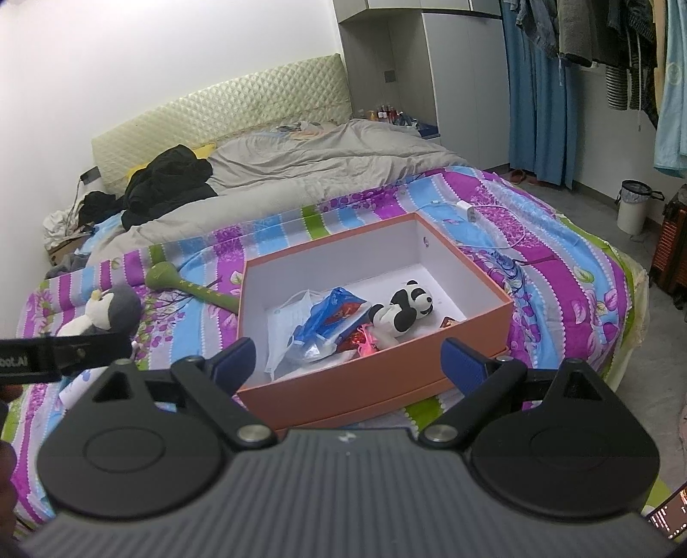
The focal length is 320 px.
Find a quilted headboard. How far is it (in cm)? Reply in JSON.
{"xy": [306, 89], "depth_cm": 189.1}
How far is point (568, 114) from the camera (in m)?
1.616
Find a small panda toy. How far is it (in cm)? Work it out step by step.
Pixel: (411, 303)
Edge pixels: (376, 327), (427, 292)
Apparent size = sqrt((427 - 376)^2 + (327 - 292)^2) = 62 px
Real size ≈ 9.7 cm
Distance from the camera = focal length * real size / apparent size = 320 * 9.7 / 62 = 50.1 cm
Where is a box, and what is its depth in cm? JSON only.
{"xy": [370, 260], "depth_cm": 62.6}
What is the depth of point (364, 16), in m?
1.595
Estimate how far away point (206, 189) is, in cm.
113.6
